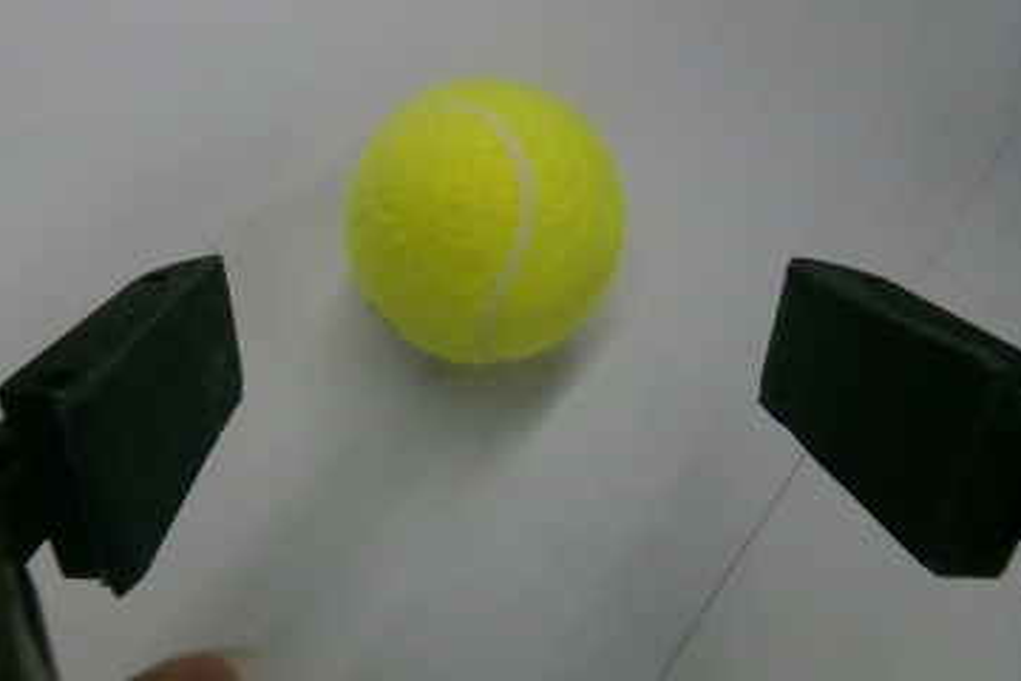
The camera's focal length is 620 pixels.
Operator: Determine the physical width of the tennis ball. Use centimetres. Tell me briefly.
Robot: My estimate is 6.0 cm.
